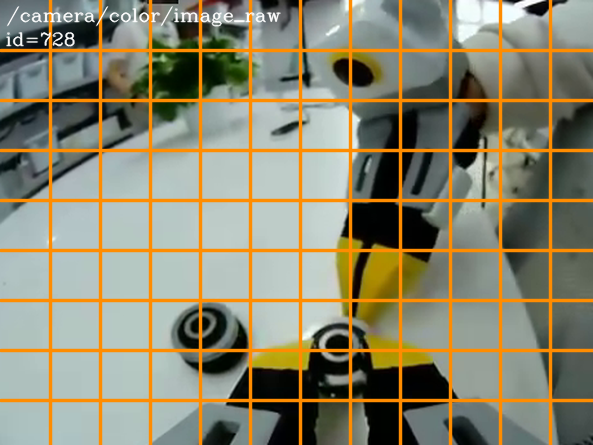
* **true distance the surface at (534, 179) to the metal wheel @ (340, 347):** 21.5 cm.
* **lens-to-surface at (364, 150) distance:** 16.8 cm.
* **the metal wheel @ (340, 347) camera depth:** 12.7 cm.
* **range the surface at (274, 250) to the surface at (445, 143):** 15.6 cm.
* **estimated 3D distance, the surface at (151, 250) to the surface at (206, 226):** 6.4 cm.
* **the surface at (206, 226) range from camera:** 28.0 cm.
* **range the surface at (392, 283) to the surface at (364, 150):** 8.6 cm.
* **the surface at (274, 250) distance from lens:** 22.9 cm.
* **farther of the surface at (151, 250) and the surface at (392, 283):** The surface at (151, 250).
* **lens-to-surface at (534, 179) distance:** 17.4 cm.
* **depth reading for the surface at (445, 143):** 12.1 cm.
